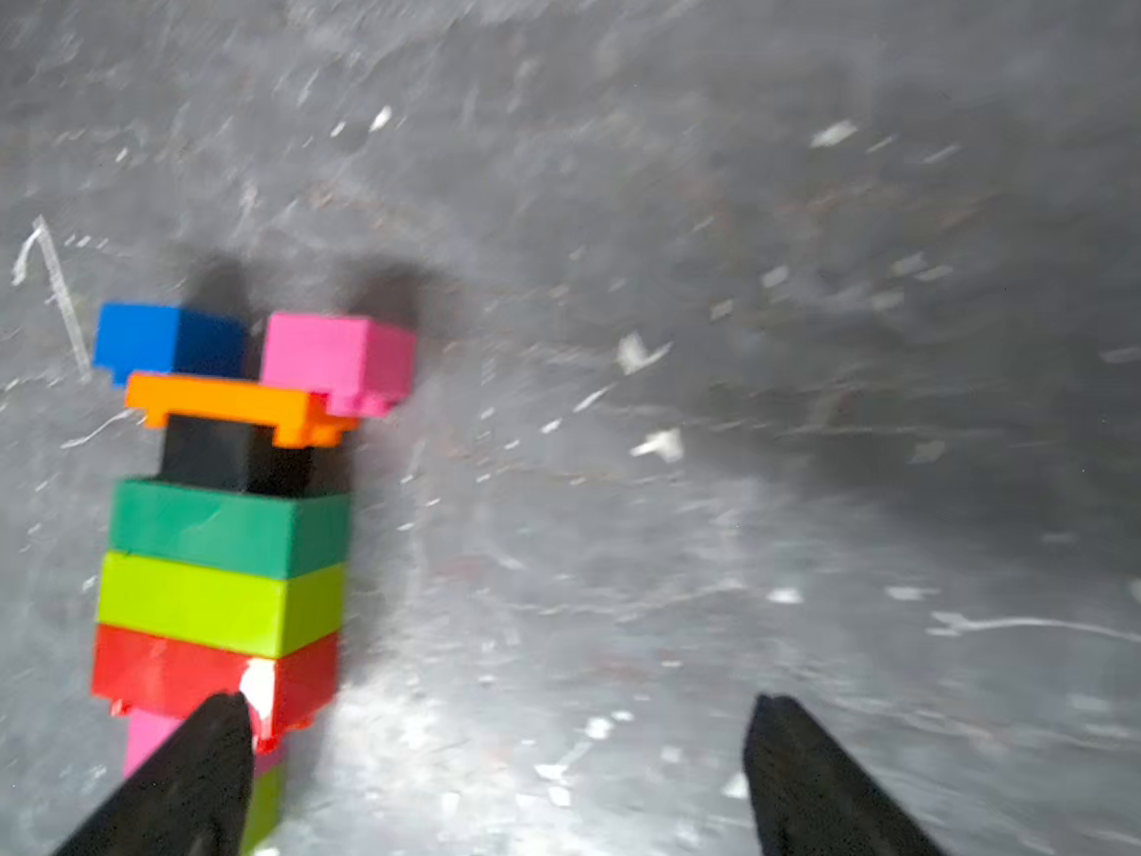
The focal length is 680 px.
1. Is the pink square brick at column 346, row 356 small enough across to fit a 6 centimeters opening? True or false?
true
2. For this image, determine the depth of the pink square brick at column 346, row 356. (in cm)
18.7 centimeters
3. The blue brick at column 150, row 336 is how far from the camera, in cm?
20.9 centimeters
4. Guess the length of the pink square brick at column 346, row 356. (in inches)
1.7 inches
